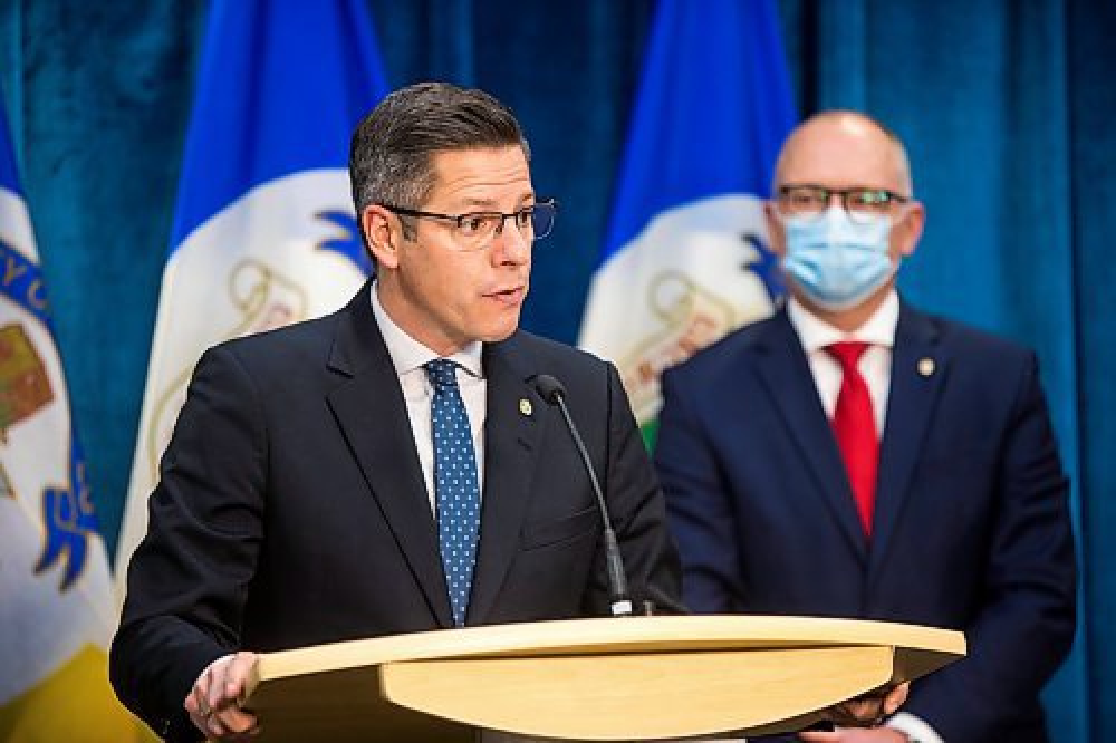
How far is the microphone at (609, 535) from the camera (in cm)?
469.5
